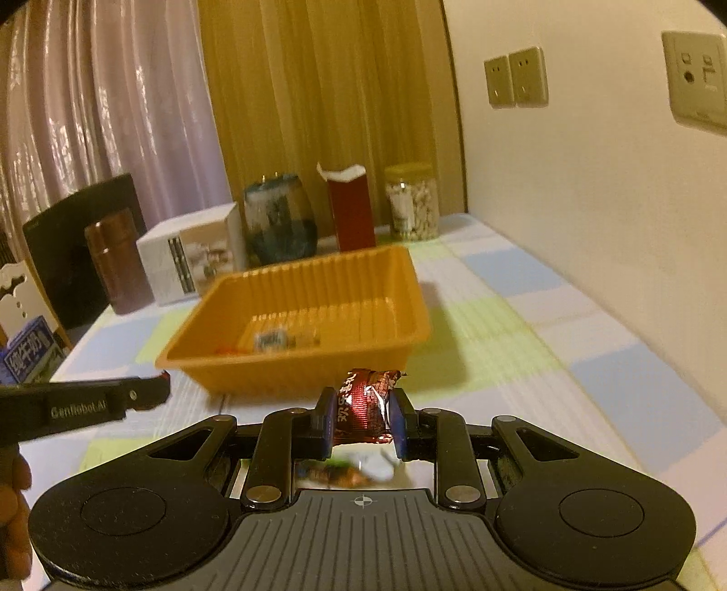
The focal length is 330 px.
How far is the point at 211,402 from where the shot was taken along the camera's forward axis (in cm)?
33.2

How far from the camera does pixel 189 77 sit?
108.2 centimetres

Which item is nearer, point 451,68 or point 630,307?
point 630,307

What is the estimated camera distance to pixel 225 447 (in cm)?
7.6

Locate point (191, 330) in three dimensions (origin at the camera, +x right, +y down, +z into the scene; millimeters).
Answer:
(-196, 19, 355)

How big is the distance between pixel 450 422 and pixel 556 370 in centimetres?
26.2

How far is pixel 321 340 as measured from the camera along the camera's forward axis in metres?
0.40

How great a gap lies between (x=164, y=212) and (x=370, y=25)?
1.29m

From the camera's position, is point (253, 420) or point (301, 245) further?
point (301, 245)

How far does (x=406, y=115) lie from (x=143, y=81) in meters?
1.34

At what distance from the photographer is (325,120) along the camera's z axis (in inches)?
23.40

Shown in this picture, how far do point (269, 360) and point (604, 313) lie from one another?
1.261ft

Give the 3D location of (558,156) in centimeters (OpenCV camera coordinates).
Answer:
(26.7, -21.5, 37.2)

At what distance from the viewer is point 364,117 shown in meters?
0.60

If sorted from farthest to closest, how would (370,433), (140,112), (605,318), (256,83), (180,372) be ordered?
(140,112)
(256,83)
(180,372)
(605,318)
(370,433)

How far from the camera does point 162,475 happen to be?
56 millimetres

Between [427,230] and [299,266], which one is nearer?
[299,266]

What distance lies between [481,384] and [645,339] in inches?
8.36

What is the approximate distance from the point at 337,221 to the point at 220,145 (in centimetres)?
30.2

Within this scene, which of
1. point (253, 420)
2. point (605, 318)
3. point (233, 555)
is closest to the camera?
point (233, 555)

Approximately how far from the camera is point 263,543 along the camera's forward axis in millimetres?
44

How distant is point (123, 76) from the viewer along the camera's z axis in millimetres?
994

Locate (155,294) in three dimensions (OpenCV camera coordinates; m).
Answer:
(-0.385, -0.036, 0.551)
